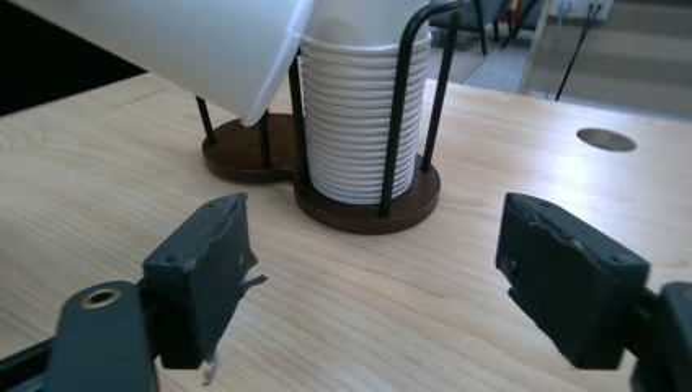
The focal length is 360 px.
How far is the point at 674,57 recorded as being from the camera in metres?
1.13

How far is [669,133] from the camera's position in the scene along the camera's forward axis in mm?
353

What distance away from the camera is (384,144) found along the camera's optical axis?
20.8cm

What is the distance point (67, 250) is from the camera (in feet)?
0.70

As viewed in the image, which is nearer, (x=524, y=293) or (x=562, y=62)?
(x=524, y=293)

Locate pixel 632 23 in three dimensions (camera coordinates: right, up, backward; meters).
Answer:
(0.930, 0.556, -1.141)

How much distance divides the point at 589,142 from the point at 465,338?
0.878ft

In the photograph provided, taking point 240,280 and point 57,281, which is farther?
point 57,281

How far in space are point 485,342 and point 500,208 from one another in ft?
0.37

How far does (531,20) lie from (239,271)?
149.62 inches

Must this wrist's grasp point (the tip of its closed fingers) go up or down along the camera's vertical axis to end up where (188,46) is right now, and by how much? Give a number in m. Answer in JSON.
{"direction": "up", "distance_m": 0.055}

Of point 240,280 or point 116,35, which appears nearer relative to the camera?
point 240,280

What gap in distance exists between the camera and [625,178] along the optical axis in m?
0.28

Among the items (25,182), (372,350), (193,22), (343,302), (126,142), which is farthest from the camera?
(126,142)

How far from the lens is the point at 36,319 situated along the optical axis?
17.5cm

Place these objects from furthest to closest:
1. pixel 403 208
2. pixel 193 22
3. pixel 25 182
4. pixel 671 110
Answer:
pixel 671 110
pixel 25 182
pixel 403 208
pixel 193 22

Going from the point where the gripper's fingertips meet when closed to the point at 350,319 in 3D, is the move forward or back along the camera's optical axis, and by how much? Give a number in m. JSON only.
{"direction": "forward", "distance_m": 0.065}

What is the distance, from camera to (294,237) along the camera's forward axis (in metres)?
0.23

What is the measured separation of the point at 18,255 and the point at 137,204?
0.226 feet

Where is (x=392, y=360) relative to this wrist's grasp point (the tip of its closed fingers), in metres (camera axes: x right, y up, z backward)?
(0.013, -0.068, -0.048)

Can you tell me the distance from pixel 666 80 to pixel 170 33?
157.9 centimetres

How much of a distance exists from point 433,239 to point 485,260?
0.03 meters

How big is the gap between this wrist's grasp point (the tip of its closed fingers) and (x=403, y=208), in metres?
0.12

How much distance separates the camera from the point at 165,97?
0.42 meters

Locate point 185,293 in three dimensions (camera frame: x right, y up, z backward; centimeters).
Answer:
(-2.9, -1.7, -6.3)

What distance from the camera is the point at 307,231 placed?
230 mm

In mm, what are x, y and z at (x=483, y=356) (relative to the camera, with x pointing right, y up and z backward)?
(64, -74, -162)
